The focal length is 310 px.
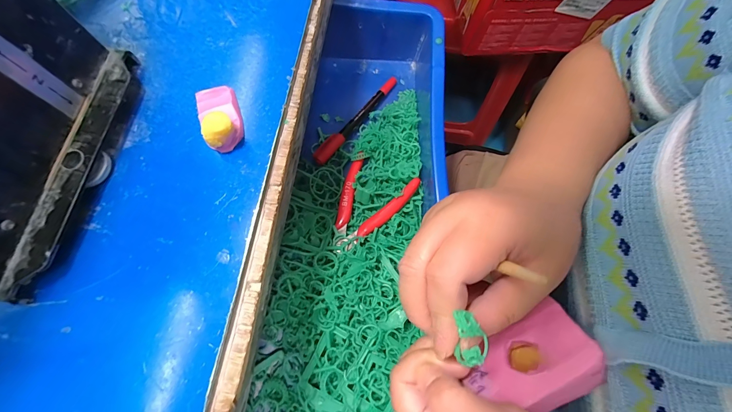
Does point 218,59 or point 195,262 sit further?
point 218,59

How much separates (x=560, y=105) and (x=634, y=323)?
0.535 ft

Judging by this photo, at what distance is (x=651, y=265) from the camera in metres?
0.161

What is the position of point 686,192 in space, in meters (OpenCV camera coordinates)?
(0.158, -0.007, 0.155)

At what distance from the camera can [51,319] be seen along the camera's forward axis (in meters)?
0.171

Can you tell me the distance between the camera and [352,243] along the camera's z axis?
31.3 cm

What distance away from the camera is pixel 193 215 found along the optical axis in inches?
7.35

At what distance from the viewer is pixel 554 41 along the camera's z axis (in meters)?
0.536

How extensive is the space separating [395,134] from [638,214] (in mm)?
232

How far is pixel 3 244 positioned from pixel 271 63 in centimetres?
17.6

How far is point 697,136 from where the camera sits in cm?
15.7

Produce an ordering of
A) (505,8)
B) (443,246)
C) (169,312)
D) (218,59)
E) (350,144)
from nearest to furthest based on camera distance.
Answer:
(443,246), (169,312), (218,59), (350,144), (505,8)

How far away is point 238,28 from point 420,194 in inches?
8.56

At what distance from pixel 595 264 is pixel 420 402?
0.131m

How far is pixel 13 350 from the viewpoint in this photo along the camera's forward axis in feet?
0.545

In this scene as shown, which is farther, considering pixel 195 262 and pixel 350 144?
pixel 350 144

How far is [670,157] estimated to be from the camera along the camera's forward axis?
6.56 inches

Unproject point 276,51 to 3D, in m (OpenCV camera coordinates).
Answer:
(-0.062, -0.107, 0.219)

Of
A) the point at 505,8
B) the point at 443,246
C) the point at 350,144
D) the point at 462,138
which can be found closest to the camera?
the point at 443,246

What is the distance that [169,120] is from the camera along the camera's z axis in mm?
204

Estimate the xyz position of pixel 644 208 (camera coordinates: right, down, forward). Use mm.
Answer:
(149, 1, 169)

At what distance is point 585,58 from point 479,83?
0.893 meters

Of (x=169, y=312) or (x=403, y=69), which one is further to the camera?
(x=403, y=69)
